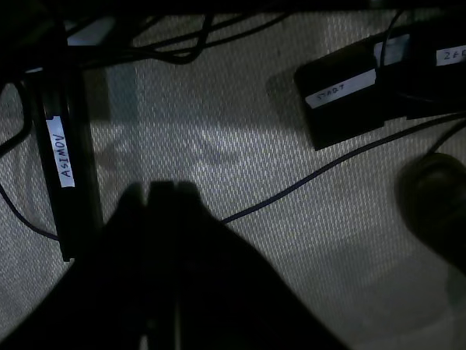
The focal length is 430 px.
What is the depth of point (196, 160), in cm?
58.3
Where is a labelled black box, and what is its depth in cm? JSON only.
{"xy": [63, 164], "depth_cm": 55.2}
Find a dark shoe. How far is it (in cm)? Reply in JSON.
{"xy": [452, 202], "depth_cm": 58.5}
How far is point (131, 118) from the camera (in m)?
0.55
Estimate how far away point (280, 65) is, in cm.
51.8
